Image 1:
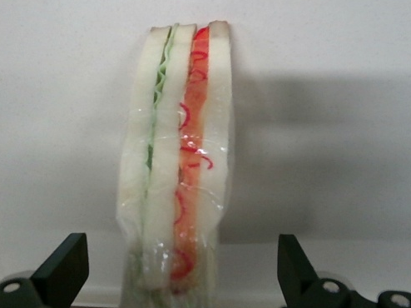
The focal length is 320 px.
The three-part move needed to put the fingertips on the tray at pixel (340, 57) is 4 inches right, 4 inches up and 2 inches forward.
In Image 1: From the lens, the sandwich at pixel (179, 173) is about 6 inches away.
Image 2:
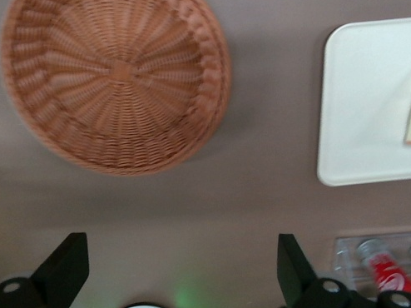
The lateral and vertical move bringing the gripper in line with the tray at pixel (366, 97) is 10 inches right and 2 inches up.
